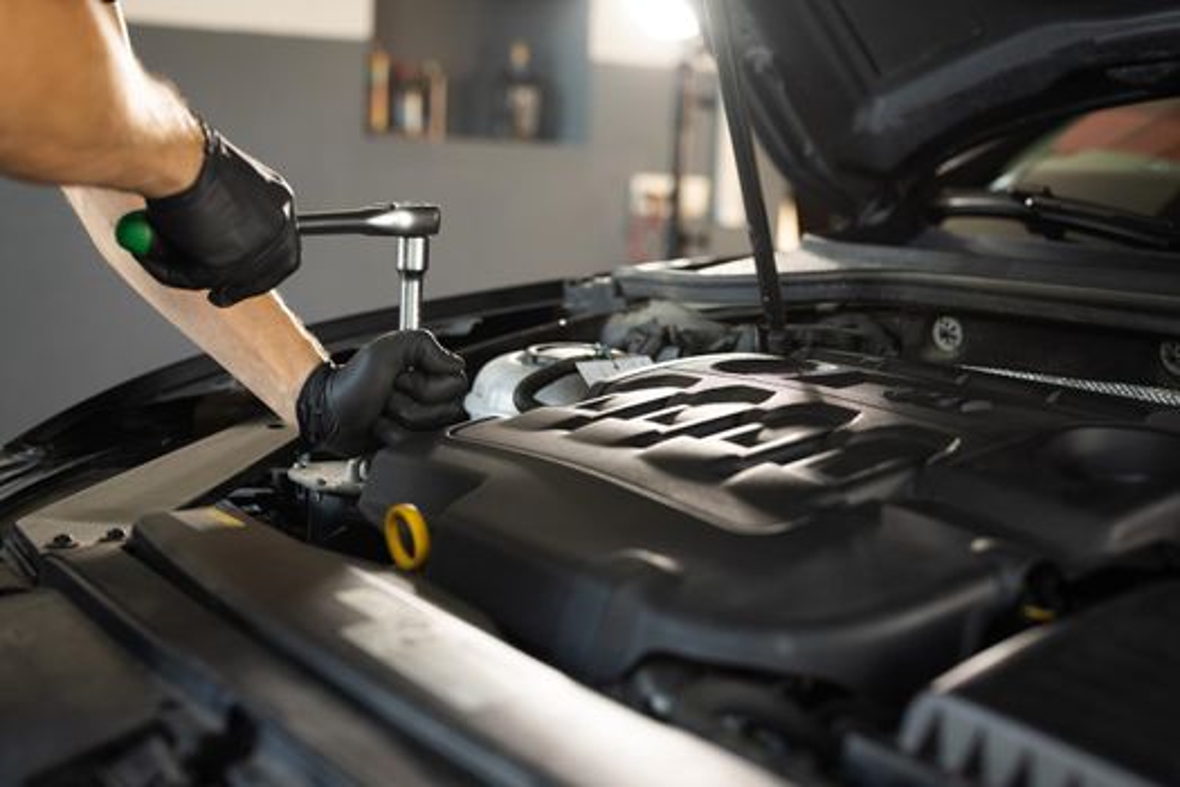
Prompt: Could you work out the distance between the socket wrench handle at (376,221) and pixel (86,525)?
Response: The distance is about 1.1 feet.

Prompt: How far into the scene is the socket wrench handle at (376,221), counting from the camera?
Response: About 5.7 feet.

Prompt: Where along the depth axis is pixel (774,547), counting from the camera?
Response: Depth: 4.5 feet.

Prompt: How far from the camera would you say pixel (86,525) is?
Response: Looks like 5.4 feet.

Prompt: Is pixel (691,462) less than 8 feet out from the lens? True or false?
Response: True

Prompt: What's the range from the camera to pixel (486,522)?
Response: Somewhere near 4.8 feet.

Prompt: how far between pixel (774,547) and pixel (691,462)
Response: It comes to 0.4 feet.

